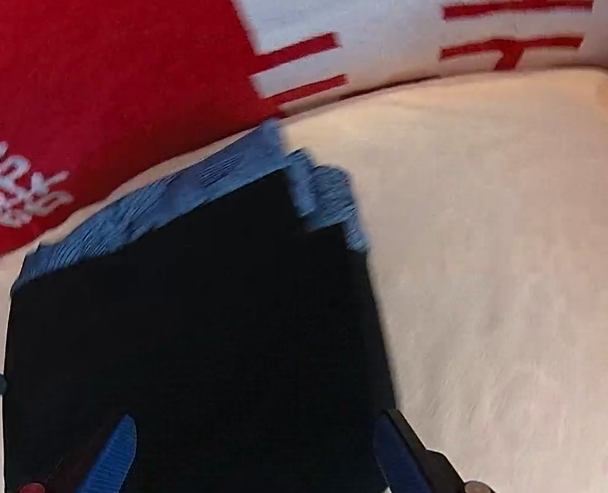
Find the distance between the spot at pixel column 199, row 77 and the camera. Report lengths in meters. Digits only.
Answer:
0.213
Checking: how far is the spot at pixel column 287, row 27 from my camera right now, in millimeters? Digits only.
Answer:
188
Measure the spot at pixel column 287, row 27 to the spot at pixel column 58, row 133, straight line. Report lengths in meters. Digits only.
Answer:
0.184
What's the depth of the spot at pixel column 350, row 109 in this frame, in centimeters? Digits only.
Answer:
23.7
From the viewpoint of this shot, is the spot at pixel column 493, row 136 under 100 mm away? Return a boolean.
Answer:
False
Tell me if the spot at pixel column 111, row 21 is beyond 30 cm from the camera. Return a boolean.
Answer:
False
